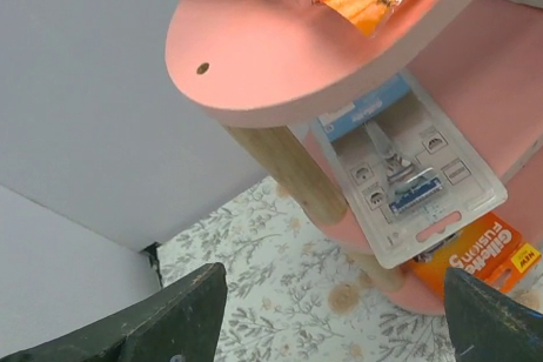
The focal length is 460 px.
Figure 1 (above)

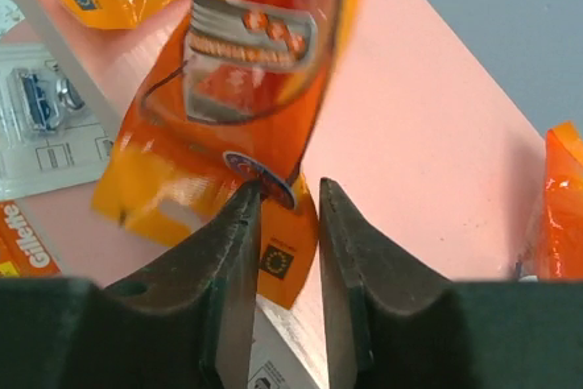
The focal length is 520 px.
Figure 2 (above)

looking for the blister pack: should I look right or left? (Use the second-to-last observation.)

Right.

